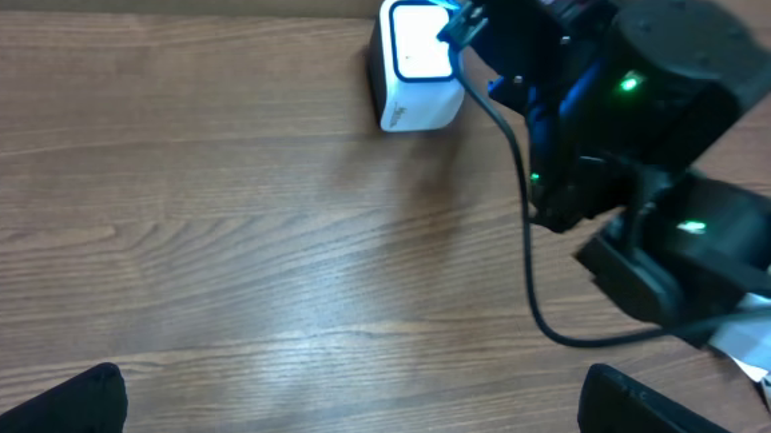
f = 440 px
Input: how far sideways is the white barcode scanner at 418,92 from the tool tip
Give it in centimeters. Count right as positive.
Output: +7.6
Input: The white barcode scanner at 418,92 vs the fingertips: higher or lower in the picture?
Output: higher
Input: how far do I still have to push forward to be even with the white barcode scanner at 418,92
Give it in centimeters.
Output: 40.0
